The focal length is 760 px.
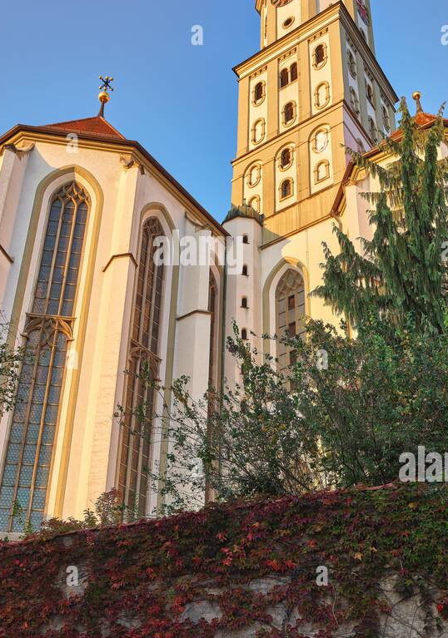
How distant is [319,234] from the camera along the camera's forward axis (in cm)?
2538

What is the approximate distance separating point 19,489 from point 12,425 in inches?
58.9

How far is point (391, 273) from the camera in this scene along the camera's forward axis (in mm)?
14569

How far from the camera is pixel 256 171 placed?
31.4 metres

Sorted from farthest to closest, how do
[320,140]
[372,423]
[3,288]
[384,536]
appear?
1. [320,140]
2. [3,288]
3. [372,423]
4. [384,536]

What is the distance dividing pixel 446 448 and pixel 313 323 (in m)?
4.85

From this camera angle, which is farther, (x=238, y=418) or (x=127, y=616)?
(x=238, y=418)

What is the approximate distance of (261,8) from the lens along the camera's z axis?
3939cm

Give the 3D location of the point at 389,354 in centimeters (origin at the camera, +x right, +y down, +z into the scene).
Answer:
(232, 50, 1088)

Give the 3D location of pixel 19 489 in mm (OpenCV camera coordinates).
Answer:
(-4491, 3738, 16790)

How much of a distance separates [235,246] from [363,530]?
60.6 feet

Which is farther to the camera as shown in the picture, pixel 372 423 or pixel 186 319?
pixel 186 319

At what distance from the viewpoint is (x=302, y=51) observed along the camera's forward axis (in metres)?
33.6

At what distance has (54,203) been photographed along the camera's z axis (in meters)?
20.9

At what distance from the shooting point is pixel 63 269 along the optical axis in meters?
19.9

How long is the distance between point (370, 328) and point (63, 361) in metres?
8.36

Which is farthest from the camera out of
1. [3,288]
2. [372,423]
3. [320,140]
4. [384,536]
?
[320,140]

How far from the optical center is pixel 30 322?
18927 millimetres

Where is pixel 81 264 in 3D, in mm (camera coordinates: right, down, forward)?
(-3771, -1457, 20017)

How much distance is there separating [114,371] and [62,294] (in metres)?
3.06

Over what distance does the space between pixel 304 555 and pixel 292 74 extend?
95.0ft

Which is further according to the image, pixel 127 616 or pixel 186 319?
pixel 186 319

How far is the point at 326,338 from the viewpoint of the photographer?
12481 millimetres
